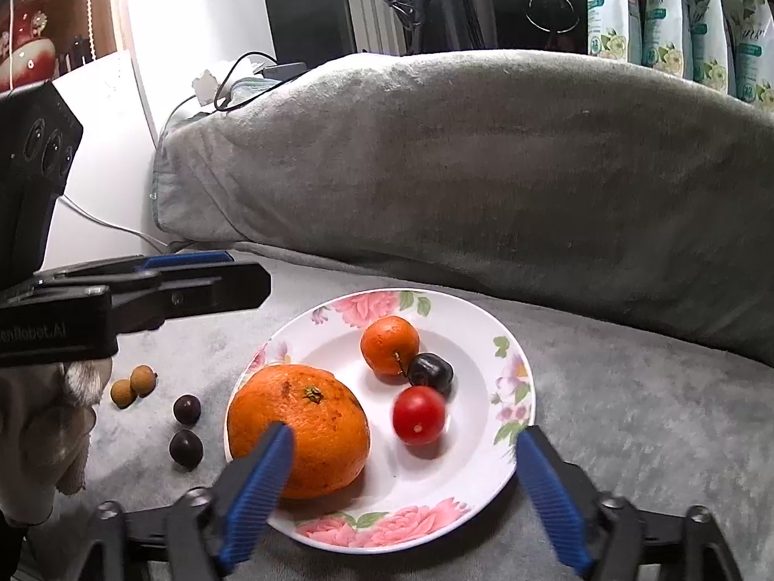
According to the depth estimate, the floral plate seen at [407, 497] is 6.1 in from the camera.
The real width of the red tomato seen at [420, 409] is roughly 1.1 in.
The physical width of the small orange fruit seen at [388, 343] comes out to 1.3 in.
